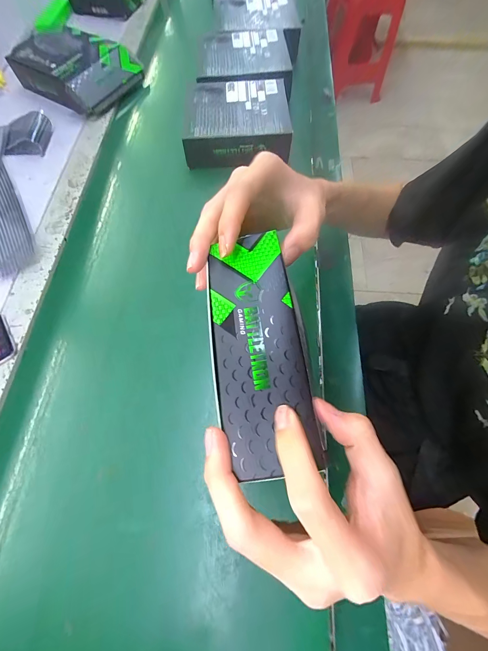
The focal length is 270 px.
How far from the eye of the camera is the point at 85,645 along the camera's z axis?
0.25 metres

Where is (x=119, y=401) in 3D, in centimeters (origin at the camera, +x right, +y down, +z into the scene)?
(-16.1, 9.8, 34.6)

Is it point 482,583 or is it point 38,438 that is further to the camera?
point 38,438

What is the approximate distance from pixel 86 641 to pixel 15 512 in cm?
14.4

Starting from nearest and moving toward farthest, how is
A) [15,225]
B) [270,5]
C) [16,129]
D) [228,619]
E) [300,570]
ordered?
[300,570], [228,619], [15,225], [16,129], [270,5]

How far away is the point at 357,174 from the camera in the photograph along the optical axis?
1532mm

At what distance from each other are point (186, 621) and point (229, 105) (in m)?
0.71

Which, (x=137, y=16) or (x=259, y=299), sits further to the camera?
(x=137, y=16)

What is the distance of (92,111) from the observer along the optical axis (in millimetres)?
533

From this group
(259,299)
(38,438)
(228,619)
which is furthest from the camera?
(38,438)

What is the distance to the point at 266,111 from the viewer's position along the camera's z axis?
0.47m

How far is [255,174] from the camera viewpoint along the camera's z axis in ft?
0.61

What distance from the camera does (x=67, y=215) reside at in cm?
45.0

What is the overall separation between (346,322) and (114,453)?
13.46 inches

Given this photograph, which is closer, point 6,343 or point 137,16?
point 6,343

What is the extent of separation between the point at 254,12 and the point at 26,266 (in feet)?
2.37

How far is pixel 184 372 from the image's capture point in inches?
14.60

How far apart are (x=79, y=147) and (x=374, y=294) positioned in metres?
1.18

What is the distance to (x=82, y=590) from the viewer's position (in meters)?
0.27

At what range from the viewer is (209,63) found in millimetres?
506

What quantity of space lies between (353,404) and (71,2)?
43.03 inches

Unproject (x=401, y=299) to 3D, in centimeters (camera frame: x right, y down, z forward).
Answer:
(70.7, -11.7, 120.5)

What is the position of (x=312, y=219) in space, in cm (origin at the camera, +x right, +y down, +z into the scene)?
(5.1, -8.0, 20.1)
